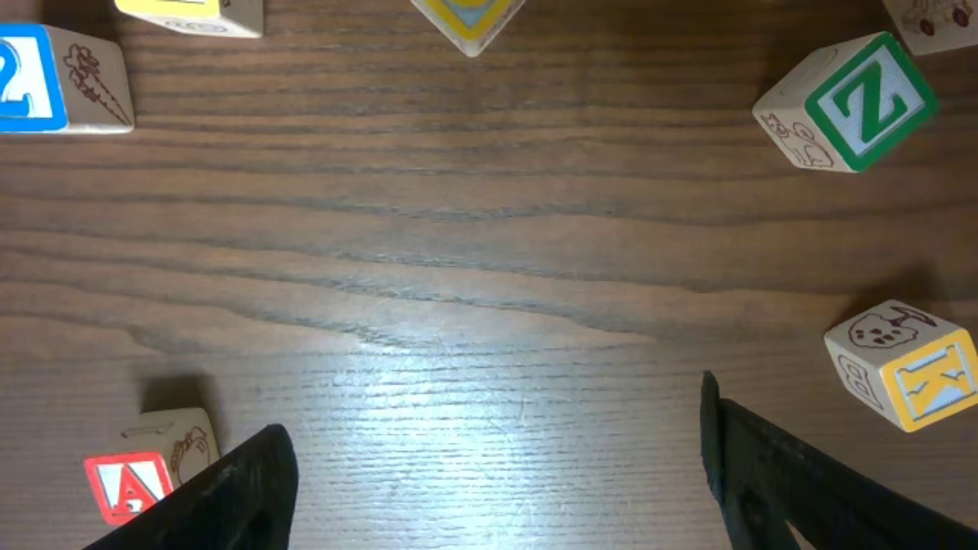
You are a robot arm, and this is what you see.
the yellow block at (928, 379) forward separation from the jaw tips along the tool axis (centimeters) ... 6.7
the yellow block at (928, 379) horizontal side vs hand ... right
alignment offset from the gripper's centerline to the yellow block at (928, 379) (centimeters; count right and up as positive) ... (15.2, -3.2)
